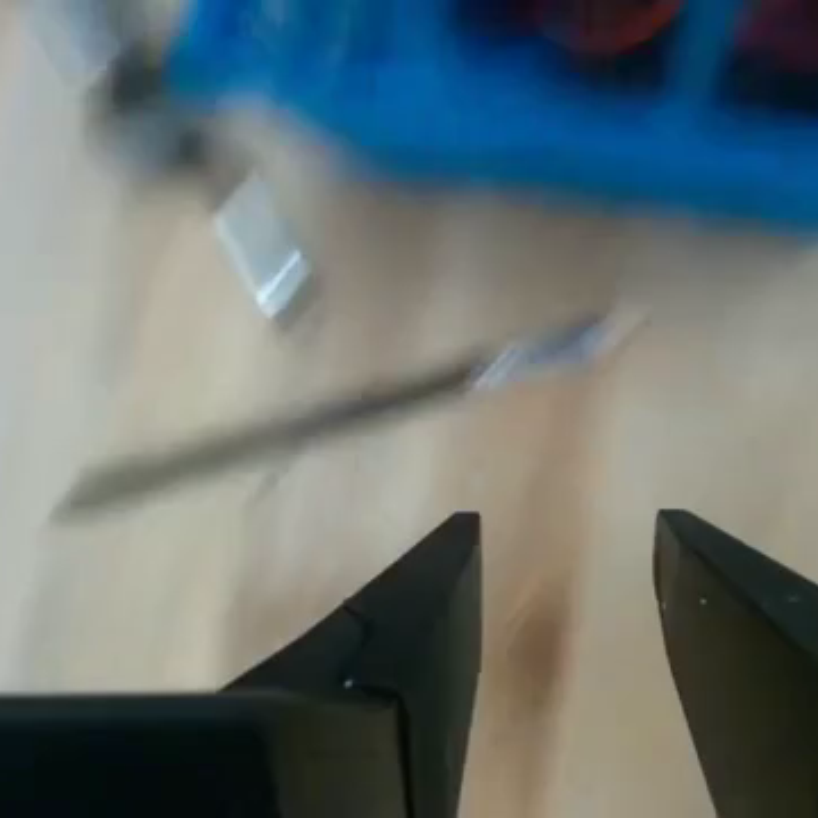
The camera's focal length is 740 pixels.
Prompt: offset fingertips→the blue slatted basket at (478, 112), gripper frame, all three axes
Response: 0.6 inches left, 2.4 inches up and 1.6 inches forward.

